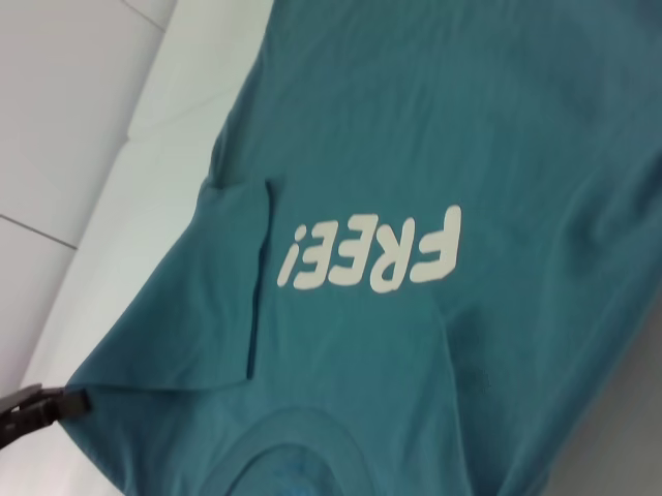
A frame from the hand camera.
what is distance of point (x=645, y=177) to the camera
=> approximately 298 mm
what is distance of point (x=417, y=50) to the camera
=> approximately 482 mm
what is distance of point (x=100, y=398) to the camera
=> approximately 484 mm
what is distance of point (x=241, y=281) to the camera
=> approximately 528 mm
